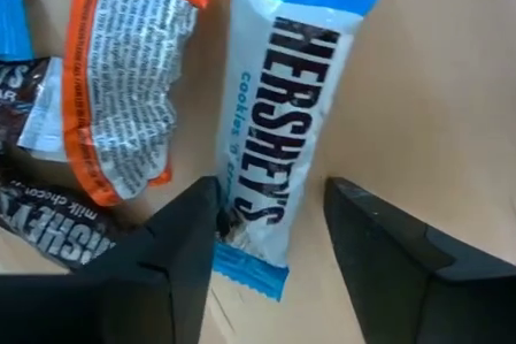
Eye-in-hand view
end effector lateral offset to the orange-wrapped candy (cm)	3.8 left
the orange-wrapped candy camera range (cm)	8.8
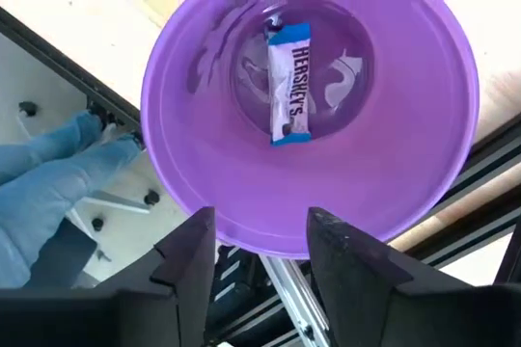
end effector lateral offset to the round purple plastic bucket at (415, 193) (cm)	7.5 right
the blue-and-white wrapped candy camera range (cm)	22.0
